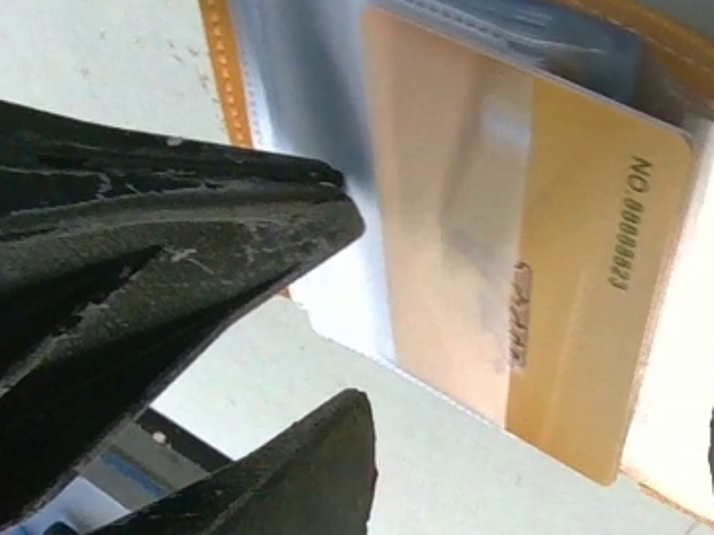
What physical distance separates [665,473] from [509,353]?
0.045 meters

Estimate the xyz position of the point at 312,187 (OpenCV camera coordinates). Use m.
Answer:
(-0.006, -0.013, 0.145)

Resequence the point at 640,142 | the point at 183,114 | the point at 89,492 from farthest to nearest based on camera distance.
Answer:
the point at 89,492
the point at 183,114
the point at 640,142

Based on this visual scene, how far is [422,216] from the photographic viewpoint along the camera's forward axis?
147 millimetres

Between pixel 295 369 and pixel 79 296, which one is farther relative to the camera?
pixel 295 369

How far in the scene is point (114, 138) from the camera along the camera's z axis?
0.132m

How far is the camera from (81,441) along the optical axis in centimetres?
14.7

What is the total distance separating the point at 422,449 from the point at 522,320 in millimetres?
94

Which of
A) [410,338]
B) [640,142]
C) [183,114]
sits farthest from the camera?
[183,114]

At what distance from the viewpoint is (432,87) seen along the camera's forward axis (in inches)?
5.06

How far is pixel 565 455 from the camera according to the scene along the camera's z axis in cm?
16.6

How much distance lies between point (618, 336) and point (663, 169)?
0.118 ft

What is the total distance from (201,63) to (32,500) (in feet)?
0.290

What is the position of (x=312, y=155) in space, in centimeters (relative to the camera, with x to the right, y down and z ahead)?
(-0.7, -2.0, 15.9)

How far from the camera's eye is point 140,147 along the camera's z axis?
0.133 metres

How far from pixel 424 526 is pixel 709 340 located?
15.3cm

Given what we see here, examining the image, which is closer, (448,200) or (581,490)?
(448,200)

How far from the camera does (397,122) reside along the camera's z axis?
13.8cm

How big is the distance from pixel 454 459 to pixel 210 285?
0.103 meters

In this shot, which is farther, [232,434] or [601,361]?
[232,434]

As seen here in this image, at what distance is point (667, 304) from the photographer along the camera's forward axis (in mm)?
134

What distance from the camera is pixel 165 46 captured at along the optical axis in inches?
7.31

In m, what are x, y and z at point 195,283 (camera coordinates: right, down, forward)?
(-0.025, 0.003, 0.143)
